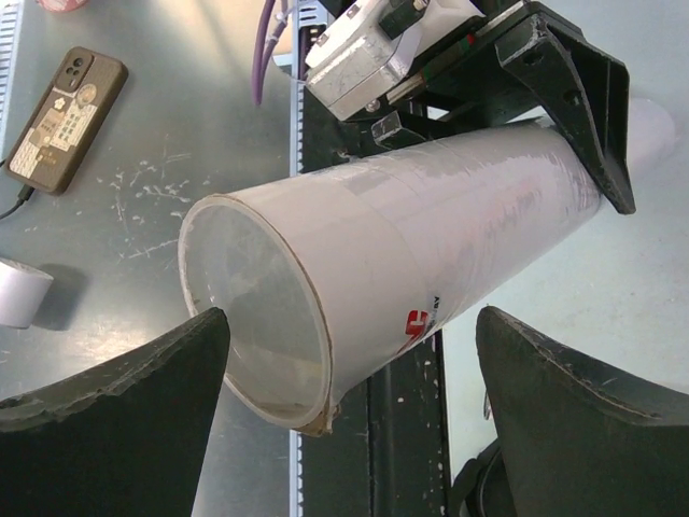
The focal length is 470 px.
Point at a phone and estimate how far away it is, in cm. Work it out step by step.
Position in the image: (90, 78)
Edge pixels: (30, 185), (102, 55)
Size in the image = √((102 − 30)² + (185 − 55)²) = 149 px
True size ≈ 16.2 cm
Depth = focal length × true size / size in the image = 470 × 16.2 / 149 = 51.1 cm
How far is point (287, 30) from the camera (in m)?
0.491
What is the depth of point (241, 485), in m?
0.402
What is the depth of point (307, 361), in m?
0.120
